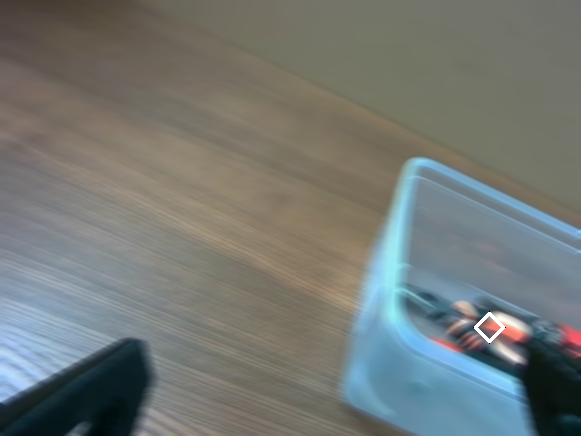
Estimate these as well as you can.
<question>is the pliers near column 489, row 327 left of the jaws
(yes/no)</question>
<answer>no</answer>
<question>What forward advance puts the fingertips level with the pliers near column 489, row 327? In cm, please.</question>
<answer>about 19.3cm</answer>
